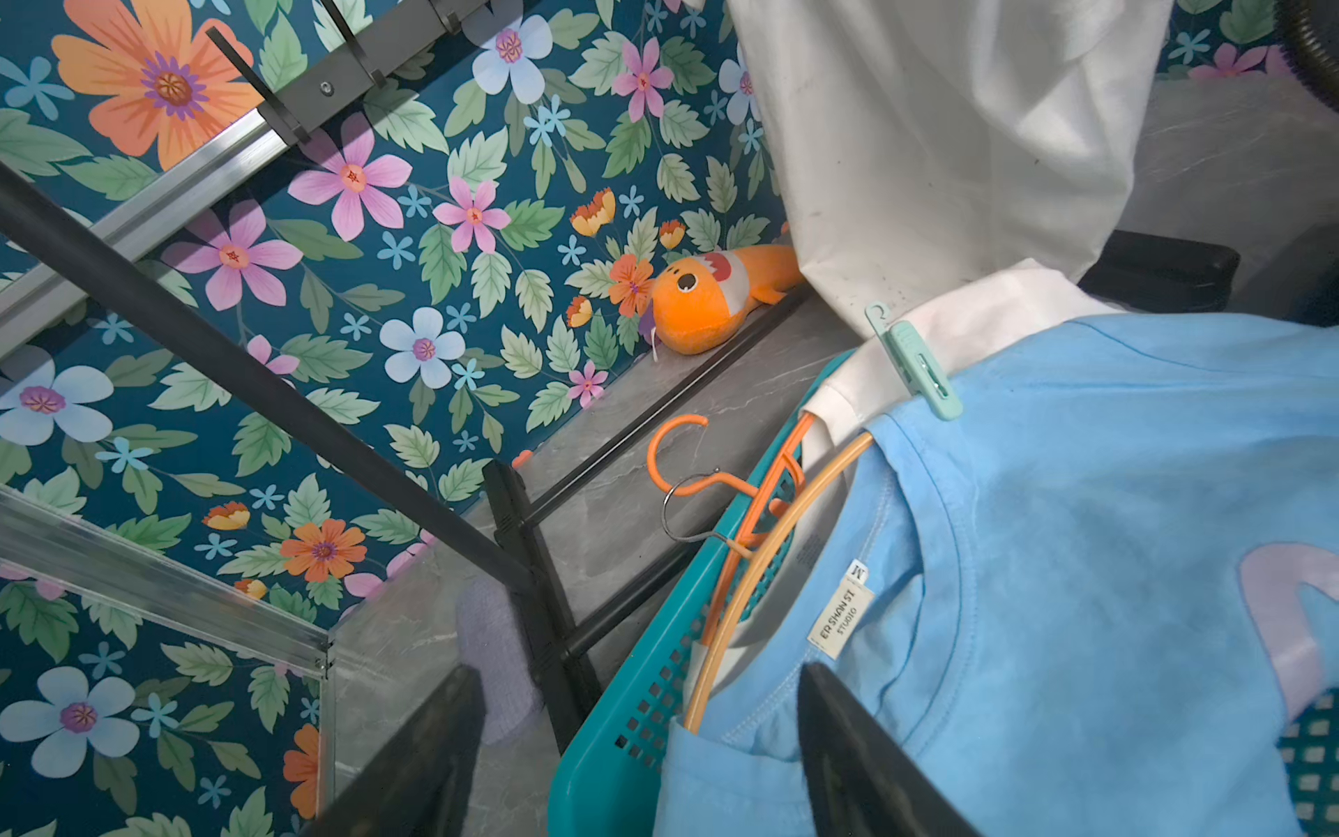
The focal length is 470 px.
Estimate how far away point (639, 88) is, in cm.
51.1
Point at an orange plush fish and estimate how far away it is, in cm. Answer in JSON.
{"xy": [708, 289], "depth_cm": 51.8}
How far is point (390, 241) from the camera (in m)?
0.46
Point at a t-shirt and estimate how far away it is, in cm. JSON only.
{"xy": [1090, 649], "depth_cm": 17.6}
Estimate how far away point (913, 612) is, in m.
0.22
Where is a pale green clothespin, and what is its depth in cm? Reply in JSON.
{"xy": [913, 358], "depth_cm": 26.6}
